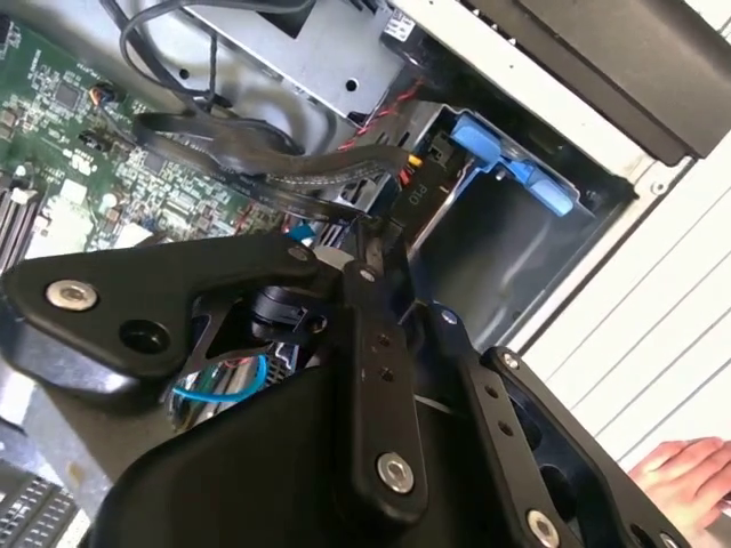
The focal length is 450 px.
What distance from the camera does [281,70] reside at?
0.19m

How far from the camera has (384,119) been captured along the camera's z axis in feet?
0.65

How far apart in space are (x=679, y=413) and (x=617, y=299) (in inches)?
5.35

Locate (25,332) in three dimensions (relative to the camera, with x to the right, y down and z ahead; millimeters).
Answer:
(-48, 9, 63)

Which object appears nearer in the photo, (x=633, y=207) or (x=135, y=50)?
(x=633, y=207)

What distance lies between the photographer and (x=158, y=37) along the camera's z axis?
0.27 m

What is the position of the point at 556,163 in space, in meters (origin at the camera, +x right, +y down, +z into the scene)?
(0.064, -0.036, 0.150)

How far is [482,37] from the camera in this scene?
0.12 m

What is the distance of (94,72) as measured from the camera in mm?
264

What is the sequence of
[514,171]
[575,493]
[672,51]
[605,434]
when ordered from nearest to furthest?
1. [575,493]
2. [672,51]
3. [514,171]
4. [605,434]

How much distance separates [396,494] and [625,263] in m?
0.33

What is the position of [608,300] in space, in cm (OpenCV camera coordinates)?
(18.5, 2.2, 34.1)

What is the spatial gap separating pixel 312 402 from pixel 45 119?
29.0 cm

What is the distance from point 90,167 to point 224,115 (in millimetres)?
93

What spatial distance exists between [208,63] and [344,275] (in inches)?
8.65

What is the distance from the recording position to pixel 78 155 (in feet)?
0.92

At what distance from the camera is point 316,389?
0.277ft

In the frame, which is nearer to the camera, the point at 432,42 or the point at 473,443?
the point at 473,443

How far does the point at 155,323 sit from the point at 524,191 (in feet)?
0.63

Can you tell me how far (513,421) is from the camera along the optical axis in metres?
0.09

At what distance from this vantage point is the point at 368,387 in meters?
0.08

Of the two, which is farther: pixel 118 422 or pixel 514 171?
pixel 514 171

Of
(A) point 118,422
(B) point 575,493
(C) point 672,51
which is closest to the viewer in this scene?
(A) point 118,422
